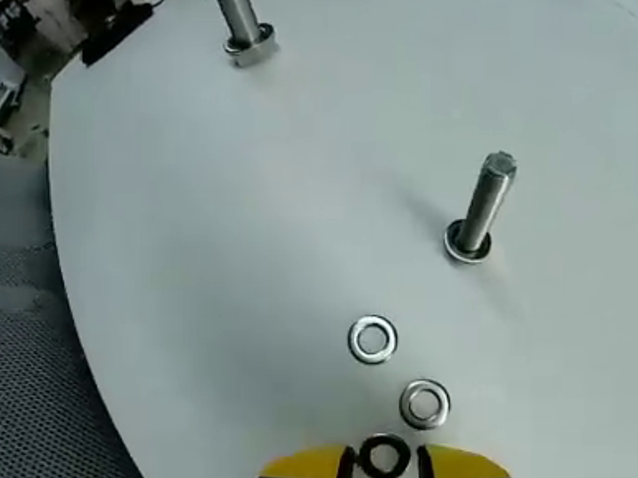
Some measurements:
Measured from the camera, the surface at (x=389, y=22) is 21.9cm away.
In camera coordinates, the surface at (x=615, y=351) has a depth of 10.2cm.
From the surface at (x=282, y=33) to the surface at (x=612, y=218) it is 25.2cm.
